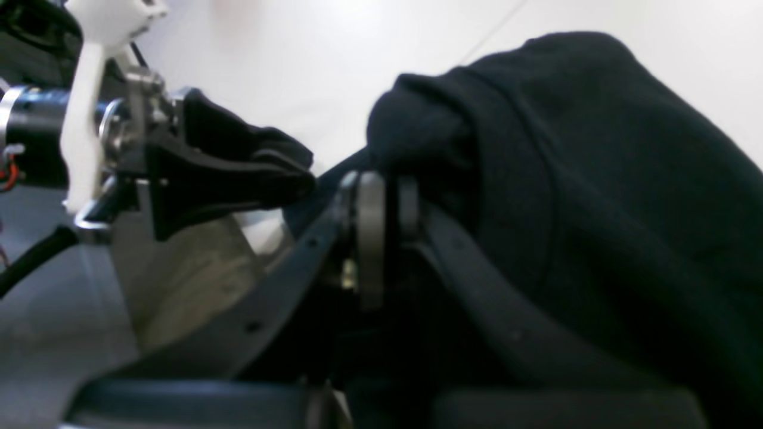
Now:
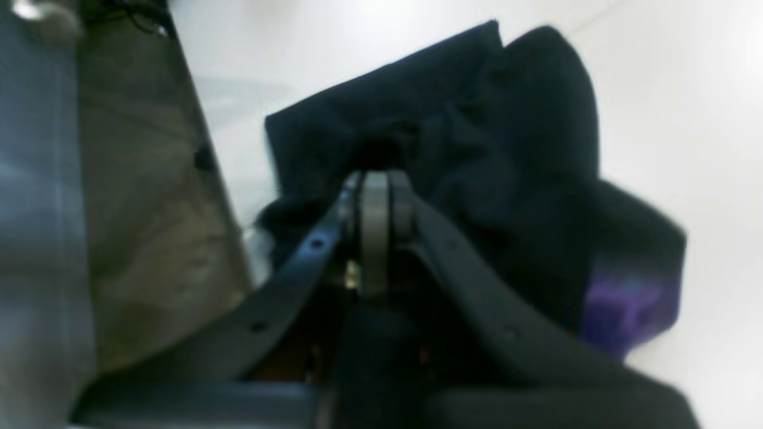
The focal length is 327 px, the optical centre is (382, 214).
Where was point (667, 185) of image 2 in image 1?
[719, 107]
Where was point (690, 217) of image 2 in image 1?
[756, 138]
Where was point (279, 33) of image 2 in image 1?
[254, 47]
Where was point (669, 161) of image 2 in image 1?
[715, 80]
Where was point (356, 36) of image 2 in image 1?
[333, 29]
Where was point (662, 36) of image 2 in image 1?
out of view
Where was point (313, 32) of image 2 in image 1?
[288, 37]
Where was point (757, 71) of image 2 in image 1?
out of view
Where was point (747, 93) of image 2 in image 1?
out of view
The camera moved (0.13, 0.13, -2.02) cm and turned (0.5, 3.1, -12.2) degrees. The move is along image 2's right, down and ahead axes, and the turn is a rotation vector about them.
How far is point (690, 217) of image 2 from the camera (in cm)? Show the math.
Same point in image 1: (756, 138)
Lens distortion: too large to triangulate
Depth ≈ 19.4 cm
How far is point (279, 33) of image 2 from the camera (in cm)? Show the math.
Same point in image 1: (254, 47)
Lens distortion: small
With the camera's turn undone = (254, 47) rotated by (-0.5, -3.1, 12.2) degrees = (273, 22)
Disparity in y = 22 - 33 = -11 px
Pixels from centre = 22 - 214 = -192 px
Depth = (focal length · move down - pixels from centre · move ahead) / disparity = (327 · 0.13 - (-192) · (-2.02)) / (-11) = (42.51 - 387.84) / (-11) = -345.33 / (-11) = 31.4 cm
